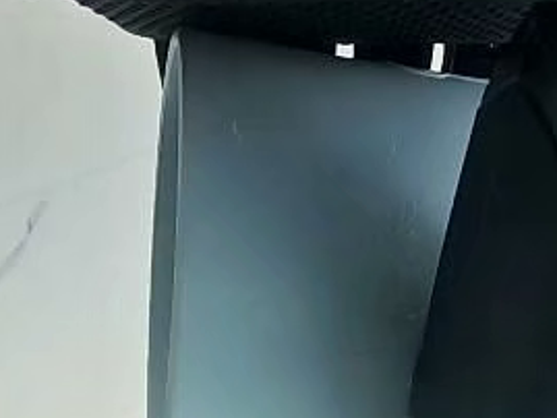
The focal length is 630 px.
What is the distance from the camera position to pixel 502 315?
0.214 feet

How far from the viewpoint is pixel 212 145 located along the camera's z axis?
0.086 m

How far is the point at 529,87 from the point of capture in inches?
2.27

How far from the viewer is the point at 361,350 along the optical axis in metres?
0.091

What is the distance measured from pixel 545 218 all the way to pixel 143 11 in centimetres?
6.0

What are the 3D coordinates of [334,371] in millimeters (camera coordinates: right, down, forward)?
(8, 23, 91)

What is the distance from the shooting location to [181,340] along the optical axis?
89 mm

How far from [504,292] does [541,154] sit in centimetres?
1.6

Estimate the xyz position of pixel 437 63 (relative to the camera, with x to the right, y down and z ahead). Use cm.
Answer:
(2.7, -2.4, 10.1)

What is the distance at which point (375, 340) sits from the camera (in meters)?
0.091

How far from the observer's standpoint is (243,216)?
0.284 feet

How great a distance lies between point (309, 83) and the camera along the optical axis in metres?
0.090

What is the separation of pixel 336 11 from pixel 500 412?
5.4 centimetres

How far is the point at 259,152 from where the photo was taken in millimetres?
87

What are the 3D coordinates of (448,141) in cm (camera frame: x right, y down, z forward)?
(2.6, -1.0, 9.2)
